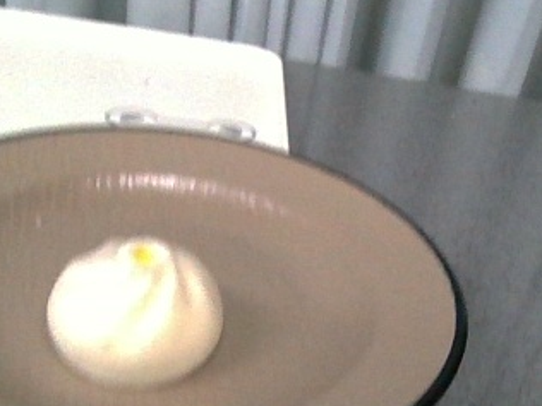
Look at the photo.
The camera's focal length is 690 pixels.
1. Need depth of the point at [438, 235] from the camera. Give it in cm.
The depth of the point at [438, 235] is 40.2 centimetres.
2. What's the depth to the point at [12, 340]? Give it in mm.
The depth of the point at [12, 340] is 237 millimetres.
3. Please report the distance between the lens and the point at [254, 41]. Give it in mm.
The distance from the camera to the point at [254, 41] is 680 millimetres.
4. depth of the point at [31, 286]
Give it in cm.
The distance between the lens and the point at [31, 286] is 26.3 centimetres.
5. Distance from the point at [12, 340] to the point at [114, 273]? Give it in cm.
The real-world distance between the point at [114, 273] and the point at [12, 340] is approximately 5.3 centimetres.
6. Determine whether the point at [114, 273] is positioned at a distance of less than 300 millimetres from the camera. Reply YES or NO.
YES
